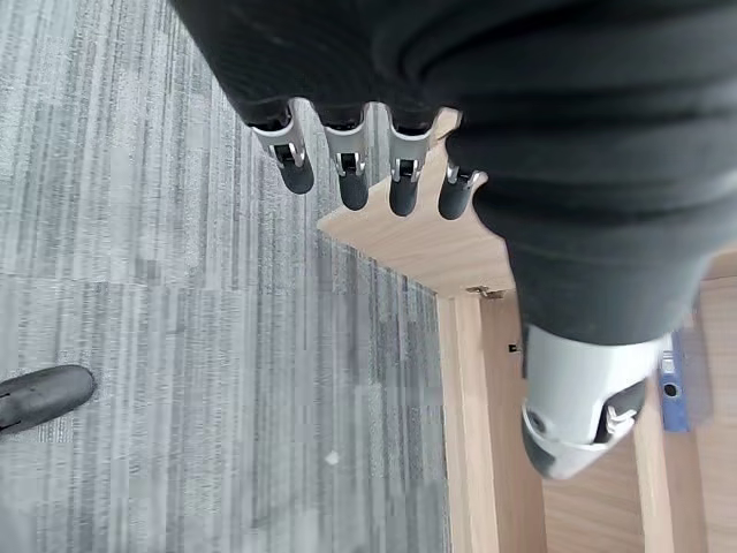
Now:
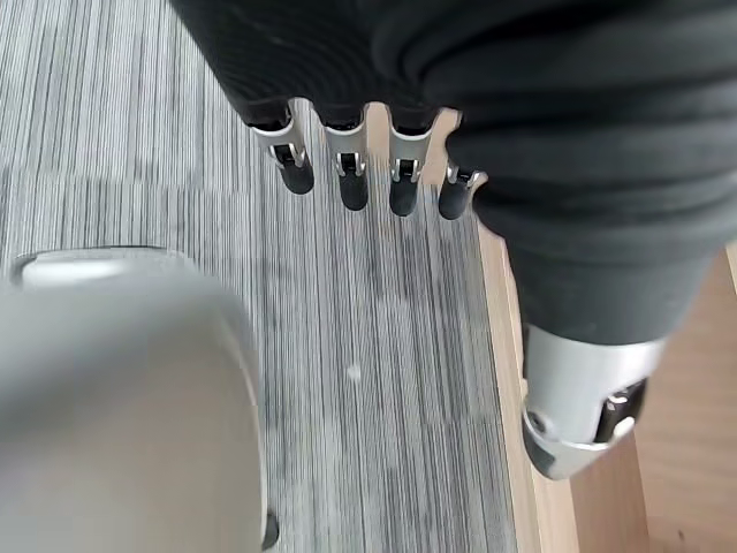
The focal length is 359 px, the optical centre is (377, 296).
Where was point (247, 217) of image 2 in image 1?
[244, 316]
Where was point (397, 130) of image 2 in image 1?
on the gripper
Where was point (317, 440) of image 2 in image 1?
[299, 530]
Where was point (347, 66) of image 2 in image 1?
on the gripper
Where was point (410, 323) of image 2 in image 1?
[380, 403]
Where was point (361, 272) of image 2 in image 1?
[342, 361]
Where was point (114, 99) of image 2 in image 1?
[115, 192]
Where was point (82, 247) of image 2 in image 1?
[77, 361]
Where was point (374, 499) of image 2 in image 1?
out of view
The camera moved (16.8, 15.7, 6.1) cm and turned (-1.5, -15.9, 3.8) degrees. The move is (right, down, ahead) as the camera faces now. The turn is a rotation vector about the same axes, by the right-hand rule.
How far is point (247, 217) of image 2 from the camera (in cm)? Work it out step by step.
Match in image 1: (244, 316)
Lens distortion: small
With the camera's turn undone = (244, 316) rotated by (1.5, 15.9, -3.8) degrees = (350, 311)
Parallax in x = 350 − 247 = 103 px
Pixels from centre = 350 − 377 = -27 px
Depth = (focal length × move right − pixels from centre × move ahead) ÷ parallax = (359 × 16.8 − (-27) × 6.1) ÷ 103 = (6031.2 − (-164.7)) ÷ 103 = 6195.9 ÷ 103 = 60.2 cm
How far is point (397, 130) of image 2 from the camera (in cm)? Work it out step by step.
Match in image 1: it moves with the camera, so can't triangulate
Depth ≈ 13.3 cm
